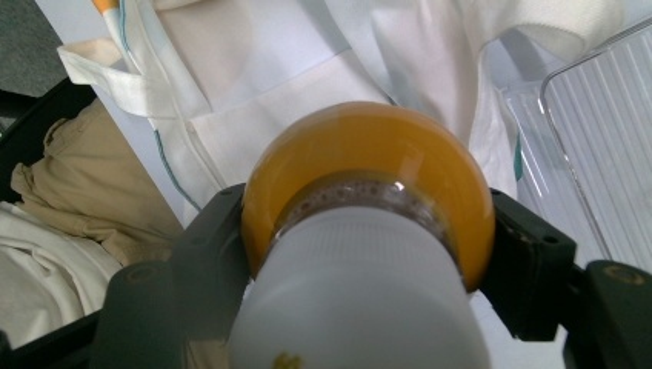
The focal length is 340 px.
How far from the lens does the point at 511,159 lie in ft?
0.666

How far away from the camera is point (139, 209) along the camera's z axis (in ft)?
1.351

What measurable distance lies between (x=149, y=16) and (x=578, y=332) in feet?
0.874

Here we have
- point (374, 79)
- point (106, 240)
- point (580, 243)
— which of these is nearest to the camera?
point (374, 79)

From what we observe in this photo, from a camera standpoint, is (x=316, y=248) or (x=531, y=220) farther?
(x=531, y=220)

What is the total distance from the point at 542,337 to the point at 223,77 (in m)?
0.265

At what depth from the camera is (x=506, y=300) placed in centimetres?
8.1

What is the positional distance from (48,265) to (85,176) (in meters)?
0.104

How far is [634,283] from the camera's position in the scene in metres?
0.063

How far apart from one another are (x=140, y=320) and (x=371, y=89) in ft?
0.758

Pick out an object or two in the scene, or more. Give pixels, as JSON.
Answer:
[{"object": "clear tray", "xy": [600, 154]}]

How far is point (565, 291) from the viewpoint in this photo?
7.2cm

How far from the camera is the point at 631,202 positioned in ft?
0.818

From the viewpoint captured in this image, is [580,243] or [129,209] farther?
[129,209]

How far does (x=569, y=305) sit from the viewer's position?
0.071 m

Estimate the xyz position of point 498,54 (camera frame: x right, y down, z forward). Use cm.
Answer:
(12.6, -9.4, 24.1)

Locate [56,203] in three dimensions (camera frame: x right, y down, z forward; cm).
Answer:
(-32.2, 2.4, 39.7)

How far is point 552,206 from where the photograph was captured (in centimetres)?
25.7
